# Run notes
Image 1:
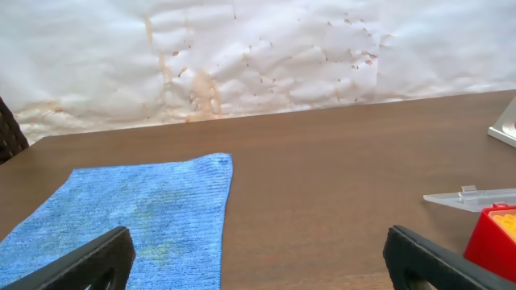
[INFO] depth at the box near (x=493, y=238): 21.6 centimetres
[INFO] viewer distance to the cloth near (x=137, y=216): 35.2 centimetres
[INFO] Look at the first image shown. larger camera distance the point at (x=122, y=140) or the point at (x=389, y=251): the point at (x=122, y=140)
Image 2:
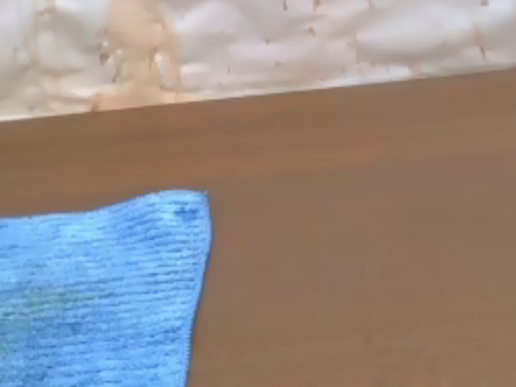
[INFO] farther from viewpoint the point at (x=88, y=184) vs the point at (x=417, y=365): the point at (x=88, y=184)
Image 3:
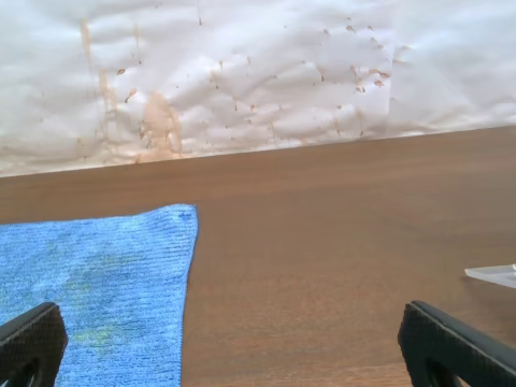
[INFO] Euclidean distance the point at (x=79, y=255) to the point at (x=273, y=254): 22.1 centimetres
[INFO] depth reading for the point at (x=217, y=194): 49.1 centimetres
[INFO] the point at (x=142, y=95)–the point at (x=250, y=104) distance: 17.8 centimetres
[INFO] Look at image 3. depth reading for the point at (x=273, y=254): 37.7 centimetres
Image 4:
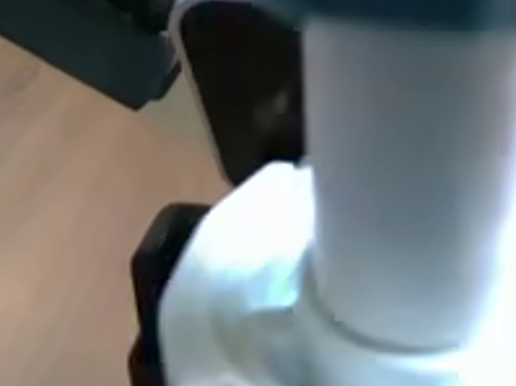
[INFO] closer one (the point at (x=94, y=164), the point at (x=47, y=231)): the point at (x=47, y=231)
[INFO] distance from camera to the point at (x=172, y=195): 86.5 centimetres
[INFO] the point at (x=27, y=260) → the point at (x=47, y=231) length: 4.6 centimetres
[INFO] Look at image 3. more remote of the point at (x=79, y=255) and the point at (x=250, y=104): the point at (x=250, y=104)
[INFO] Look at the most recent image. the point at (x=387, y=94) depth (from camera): 6.2 centimetres
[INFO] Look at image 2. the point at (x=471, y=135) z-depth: 50.7 centimetres
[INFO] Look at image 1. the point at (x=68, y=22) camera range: 52.8 centimetres
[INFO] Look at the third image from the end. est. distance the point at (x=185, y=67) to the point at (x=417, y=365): 37.3 centimetres
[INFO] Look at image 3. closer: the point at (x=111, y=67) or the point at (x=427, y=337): the point at (x=427, y=337)
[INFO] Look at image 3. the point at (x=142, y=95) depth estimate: 55.8 centimetres
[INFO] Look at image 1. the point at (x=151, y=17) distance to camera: 52.5 centimetres
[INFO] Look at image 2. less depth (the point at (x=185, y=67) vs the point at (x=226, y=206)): the point at (x=226, y=206)
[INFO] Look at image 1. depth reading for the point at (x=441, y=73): 57.5 centimetres
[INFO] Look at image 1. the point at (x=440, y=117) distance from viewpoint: 50.7 centimetres
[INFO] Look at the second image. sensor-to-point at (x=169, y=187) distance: 48.8 centimetres
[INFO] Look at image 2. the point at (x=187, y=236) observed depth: 42.6 centimetres
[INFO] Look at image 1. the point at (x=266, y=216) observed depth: 33.4 centimetres
